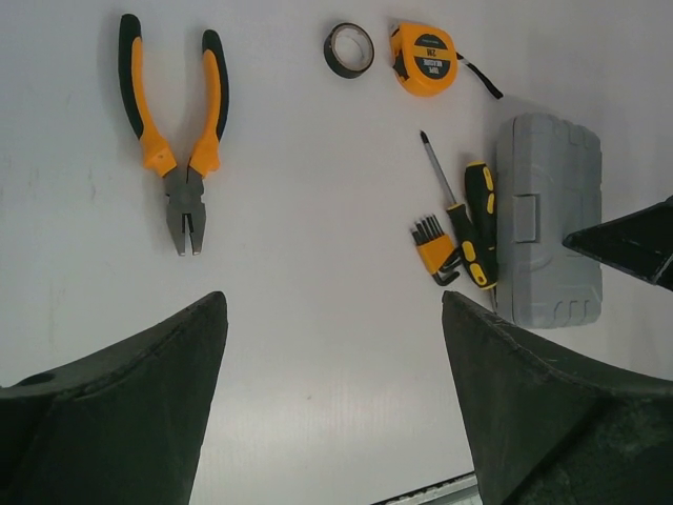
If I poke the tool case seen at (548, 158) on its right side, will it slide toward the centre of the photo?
yes

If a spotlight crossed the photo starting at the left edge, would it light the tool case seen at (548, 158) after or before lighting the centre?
after

